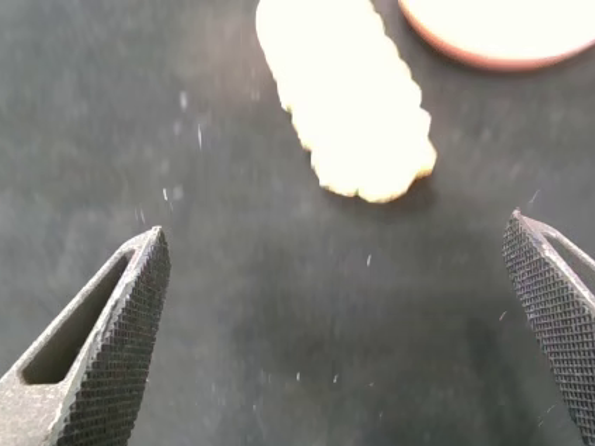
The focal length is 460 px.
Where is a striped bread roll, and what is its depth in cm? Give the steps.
Pixel: (345, 96)
Opposite edges: (291, 117), (404, 62)
Size in the image = √((404 − 291)² + (117 − 62)²) = 126 px
True size ≈ 6.4 cm
Depth = focal length × true size ÷ size in the image = 460 × 6.4 ÷ 126 = 23.4 cm
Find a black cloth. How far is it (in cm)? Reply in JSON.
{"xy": [280, 380], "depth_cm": 19.8}
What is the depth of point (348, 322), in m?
0.208
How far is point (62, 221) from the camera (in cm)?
23.1
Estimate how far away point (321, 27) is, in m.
0.240
